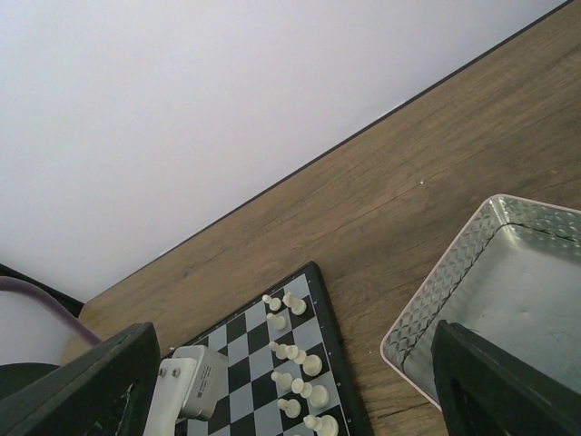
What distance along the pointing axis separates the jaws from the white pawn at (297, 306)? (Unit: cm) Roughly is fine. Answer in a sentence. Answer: The fingertips would come level with the white pawn at (297, 306) after a forward move of 24 centimetres.
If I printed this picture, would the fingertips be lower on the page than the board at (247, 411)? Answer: No.
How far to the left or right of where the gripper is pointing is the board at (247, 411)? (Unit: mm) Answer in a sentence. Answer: I need to move sideways to line up with the board at (247, 411), and the move is 47 millimetres to the left.
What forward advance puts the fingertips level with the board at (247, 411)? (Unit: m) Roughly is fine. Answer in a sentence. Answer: Ignoring sideways offset, the board at (247, 411) is ahead of the fingertips along the gripper's pointing direction by 0.17 metres.
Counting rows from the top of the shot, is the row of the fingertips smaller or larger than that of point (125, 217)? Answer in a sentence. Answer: The row number is larger for the fingertips.
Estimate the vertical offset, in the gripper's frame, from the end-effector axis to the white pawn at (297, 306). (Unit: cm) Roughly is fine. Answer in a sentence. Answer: The up/down move of the end effector in its own frame that lines it up with the white pawn at (297, 306) is 18 centimetres down.
